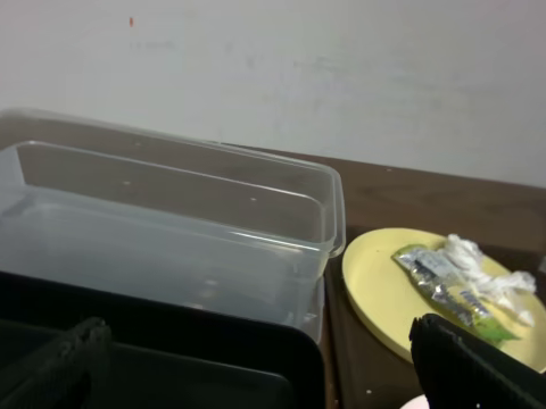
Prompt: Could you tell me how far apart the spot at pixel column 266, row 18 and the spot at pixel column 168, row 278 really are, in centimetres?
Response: roughly 39.8 cm

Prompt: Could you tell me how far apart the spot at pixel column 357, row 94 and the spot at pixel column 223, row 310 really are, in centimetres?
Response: roughly 41.1 cm

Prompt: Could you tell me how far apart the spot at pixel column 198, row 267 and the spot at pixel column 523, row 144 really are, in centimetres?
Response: roughly 59.8 cm

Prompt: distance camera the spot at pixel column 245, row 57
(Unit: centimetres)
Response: roughly 53.3 cm

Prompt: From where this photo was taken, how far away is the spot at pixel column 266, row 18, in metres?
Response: roughly 0.507 m

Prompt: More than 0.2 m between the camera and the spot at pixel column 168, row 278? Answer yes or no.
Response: yes

